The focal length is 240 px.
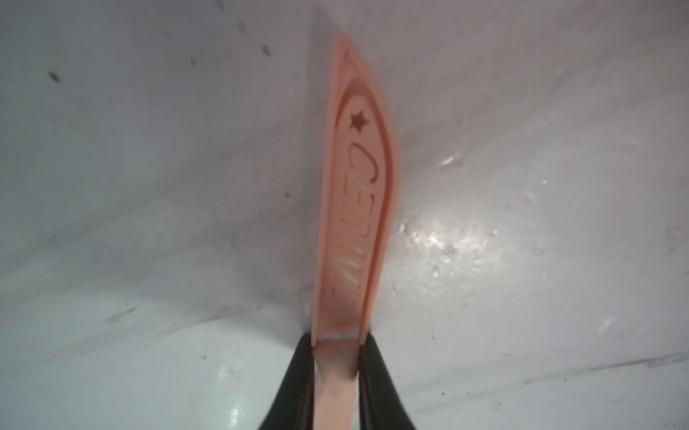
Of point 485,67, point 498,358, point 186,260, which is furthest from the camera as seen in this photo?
point 498,358

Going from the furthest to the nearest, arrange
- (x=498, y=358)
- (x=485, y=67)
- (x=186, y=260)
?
(x=498, y=358) → (x=186, y=260) → (x=485, y=67)

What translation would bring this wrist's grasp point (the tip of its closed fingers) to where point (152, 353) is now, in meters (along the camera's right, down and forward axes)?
(-0.076, 0.003, 0.003)

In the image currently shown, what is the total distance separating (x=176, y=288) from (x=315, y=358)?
52mm

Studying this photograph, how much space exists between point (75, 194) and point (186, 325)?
5.3 cm

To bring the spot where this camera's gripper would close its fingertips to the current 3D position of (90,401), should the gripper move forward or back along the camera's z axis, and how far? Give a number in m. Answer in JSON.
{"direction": "forward", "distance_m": 0.022}

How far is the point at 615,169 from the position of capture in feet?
0.201

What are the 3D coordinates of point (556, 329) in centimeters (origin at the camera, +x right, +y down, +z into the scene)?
(8.1, 4.1, 9.0)

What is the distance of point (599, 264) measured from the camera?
76mm

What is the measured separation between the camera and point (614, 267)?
0.076m

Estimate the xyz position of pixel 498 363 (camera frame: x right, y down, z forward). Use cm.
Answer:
(6.6, 5.9, 10.0)

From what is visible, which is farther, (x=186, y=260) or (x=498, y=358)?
(x=498, y=358)

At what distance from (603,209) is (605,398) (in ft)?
0.354

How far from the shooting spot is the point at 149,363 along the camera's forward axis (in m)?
0.102

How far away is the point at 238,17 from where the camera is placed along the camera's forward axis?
48 millimetres

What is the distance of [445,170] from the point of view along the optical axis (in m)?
0.062

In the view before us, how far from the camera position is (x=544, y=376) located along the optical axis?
0.104 meters

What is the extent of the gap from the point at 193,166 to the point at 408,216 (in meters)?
0.059

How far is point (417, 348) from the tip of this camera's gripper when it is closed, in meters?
0.031

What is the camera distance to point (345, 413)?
0.060 meters

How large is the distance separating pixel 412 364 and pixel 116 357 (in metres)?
0.123

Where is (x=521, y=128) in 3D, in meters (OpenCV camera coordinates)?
(0.043, -0.018, 0.057)

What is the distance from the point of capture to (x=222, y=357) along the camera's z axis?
0.100 metres

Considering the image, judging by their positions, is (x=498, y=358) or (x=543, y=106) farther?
(x=498, y=358)

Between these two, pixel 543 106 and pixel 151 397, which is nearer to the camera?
pixel 543 106

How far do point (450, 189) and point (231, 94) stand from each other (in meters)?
0.058

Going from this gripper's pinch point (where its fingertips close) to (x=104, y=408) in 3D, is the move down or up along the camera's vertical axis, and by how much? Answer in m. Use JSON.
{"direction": "down", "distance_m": 0.042}
